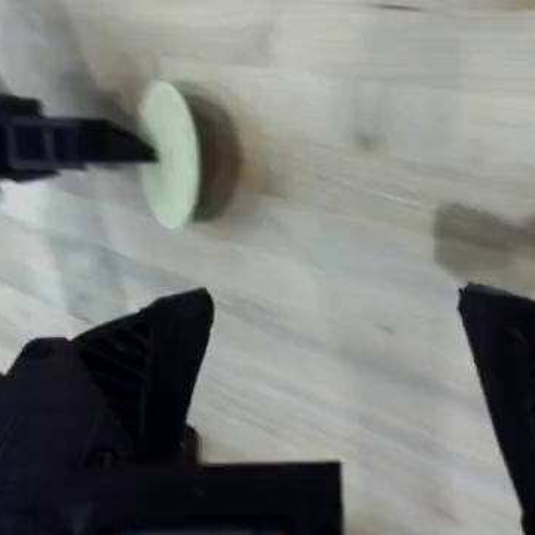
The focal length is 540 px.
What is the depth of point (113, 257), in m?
0.533
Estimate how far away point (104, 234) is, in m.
0.532
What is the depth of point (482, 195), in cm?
33.5
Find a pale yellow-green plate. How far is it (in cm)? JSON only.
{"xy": [171, 176], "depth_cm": 44.2}
